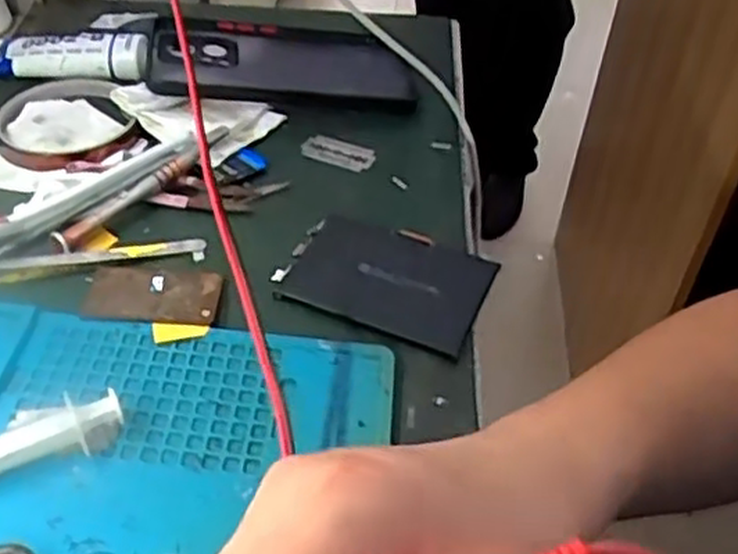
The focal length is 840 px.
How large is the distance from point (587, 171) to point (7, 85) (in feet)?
3.297

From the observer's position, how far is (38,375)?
0.340 meters

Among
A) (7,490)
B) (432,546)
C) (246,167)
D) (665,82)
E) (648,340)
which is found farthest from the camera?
(665,82)

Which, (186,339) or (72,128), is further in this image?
(72,128)

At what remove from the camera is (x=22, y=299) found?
0.368 m

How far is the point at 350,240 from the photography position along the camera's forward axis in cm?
40.7

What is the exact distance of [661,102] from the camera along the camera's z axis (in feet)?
3.276

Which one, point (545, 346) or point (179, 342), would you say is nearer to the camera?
point (179, 342)

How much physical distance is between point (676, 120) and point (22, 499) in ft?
2.631

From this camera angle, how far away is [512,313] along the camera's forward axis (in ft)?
5.038

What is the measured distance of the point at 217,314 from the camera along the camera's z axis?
0.368m

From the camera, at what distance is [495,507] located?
0.720 feet

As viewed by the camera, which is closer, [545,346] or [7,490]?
[7,490]

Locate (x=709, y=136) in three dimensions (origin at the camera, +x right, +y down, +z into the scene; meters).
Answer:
(0.342, -0.143, 0.877)

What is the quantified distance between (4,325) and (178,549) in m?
0.134

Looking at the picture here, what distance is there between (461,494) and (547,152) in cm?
135.3

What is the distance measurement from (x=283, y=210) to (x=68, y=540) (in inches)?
7.72

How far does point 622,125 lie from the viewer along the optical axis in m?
1.165

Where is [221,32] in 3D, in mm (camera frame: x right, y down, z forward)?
(-94, -155, 520)

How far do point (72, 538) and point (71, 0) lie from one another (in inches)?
16.87

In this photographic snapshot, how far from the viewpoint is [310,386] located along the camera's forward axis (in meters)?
0.346

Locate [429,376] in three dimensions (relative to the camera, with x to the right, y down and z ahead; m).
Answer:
(0.024, 0.041, 0.353)

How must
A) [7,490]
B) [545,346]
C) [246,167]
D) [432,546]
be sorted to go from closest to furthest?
[432,546] → [7,490] → [246,167] → [545,346]
